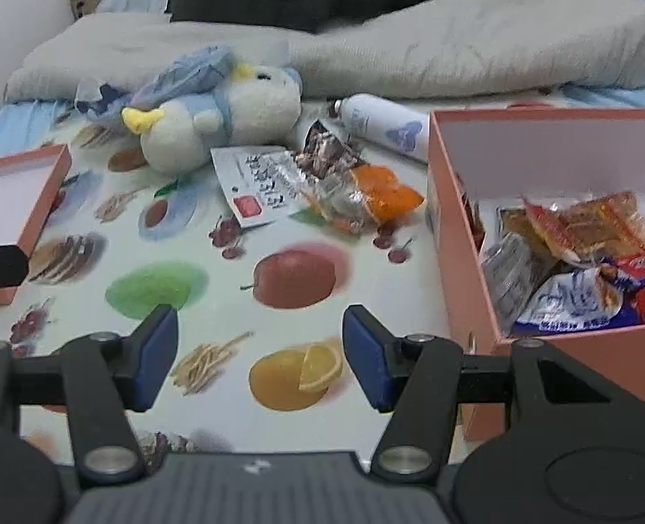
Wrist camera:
Query: What is the depth value of the surface at (421, 197)? Tell me briefly.
Result: Somewhere near 53.5cm.
Query: Measure how far the grey duvet at (455, 47) and the white spray can at (387, 125) are from each other. Tell me briefly.
Result: Somewhere around 23.2cm.
Query: Which is the more distant of the white pouch at (259, 182) and the salmon-pink box at (610, 360)? Tell me briefly.
Result: It would be the white pouch.
Query: How much more distant than the orange packet at (380, 196) is the grey duvet at (455, 47)? Tell me briefly.
Result: I'd say 19.2cm.
Query: Given the plush duck at (211, 115) and the surface at (413, 95), return the one closer to the camera. Tell me briefly.
Result: The plush duck at (211, 115), I think.
Query: Now determine: the surface at (577, 72) or the surface at (276, 180), which is farther from the camera? Tell me briefly.
Result: The surface at (577, 72) is deeper.
Query: Find the depth of the white spray can at (387, 125). Tell me briefly.
Result: Maybe 62.0cm.
Query: Estimate the camera's range to the surface at (356, 397). Tell me briefly.
Result: Roughly 38.4cm.
